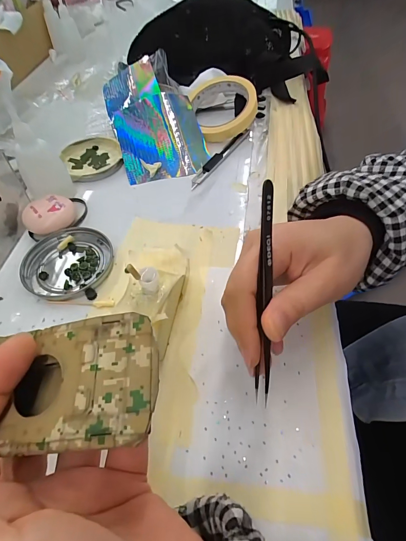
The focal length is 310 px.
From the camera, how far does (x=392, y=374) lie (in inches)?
11.20

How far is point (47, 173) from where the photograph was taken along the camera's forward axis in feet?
1.023

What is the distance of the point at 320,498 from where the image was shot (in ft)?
0.565

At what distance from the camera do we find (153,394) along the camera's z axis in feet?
0.370

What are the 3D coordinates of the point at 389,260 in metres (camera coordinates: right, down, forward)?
(0.138, -0.008, 0.227)

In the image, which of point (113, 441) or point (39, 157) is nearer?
point (113, 441)

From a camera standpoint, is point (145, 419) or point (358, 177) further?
point (358, 177)

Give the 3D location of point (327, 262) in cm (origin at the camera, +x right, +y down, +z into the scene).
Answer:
(7.5, -0.5, 18.6)

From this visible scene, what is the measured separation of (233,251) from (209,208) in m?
0.064

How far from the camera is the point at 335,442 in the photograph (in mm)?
191

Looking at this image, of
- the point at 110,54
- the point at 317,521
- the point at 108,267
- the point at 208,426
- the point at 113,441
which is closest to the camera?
the point at 113,441

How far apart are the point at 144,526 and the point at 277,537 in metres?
0.092

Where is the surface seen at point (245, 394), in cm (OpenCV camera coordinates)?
(2.9, 8.4, 20.9)

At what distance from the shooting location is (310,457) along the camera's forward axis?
185 millimetres

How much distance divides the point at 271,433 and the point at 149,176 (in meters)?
0.289

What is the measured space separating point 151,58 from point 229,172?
0.203 meters

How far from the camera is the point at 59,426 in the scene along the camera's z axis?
0.115 m

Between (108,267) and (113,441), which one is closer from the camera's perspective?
(113,441)

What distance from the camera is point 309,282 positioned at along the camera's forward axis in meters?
0.182

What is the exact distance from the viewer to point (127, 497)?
126 mm

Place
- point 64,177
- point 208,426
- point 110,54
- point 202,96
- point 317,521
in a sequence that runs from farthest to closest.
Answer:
point 110,54 → point 202,96 → point 64,177 → point 208,426 → point 317,521

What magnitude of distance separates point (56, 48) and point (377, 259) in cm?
71.3

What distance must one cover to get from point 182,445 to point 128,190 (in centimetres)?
26.5
